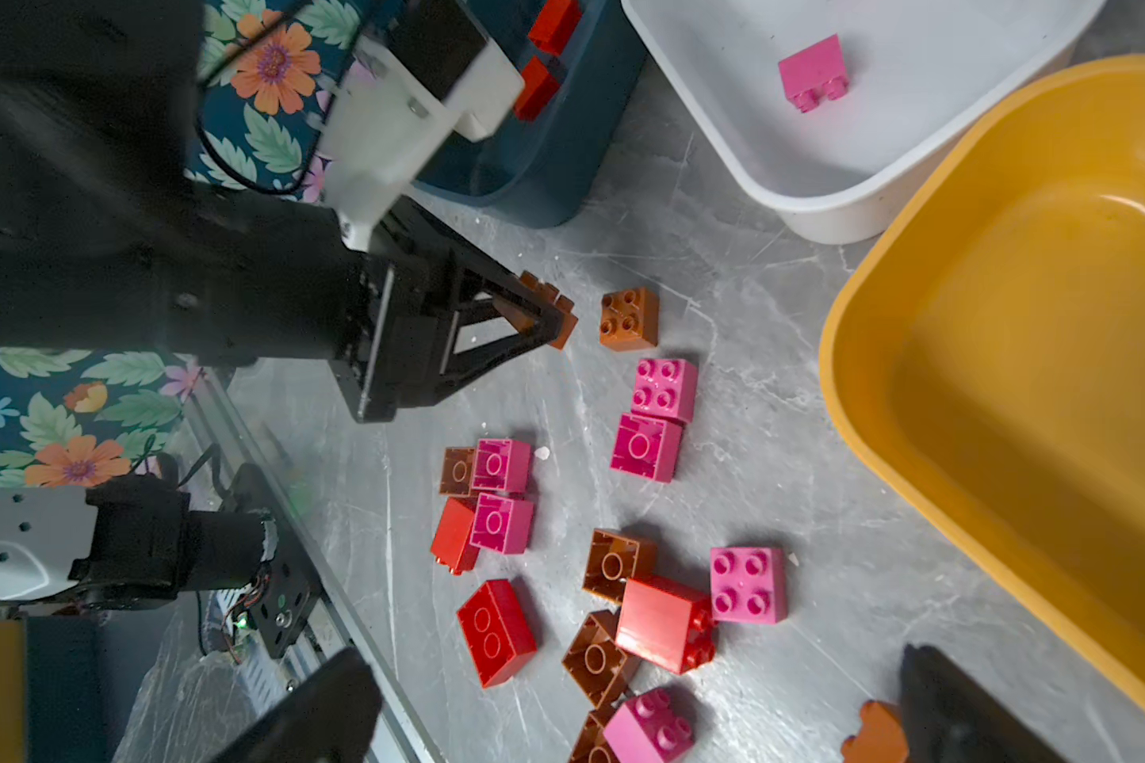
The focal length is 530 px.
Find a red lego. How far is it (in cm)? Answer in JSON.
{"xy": [495, 628], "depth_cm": 32.9}
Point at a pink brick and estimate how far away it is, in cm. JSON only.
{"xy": [648, 737], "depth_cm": 25.2}
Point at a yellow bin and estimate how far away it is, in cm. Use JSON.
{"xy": [1092, 341], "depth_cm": 22.0}
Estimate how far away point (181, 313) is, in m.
0.165
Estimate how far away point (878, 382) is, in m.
0.244
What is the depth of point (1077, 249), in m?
0.230
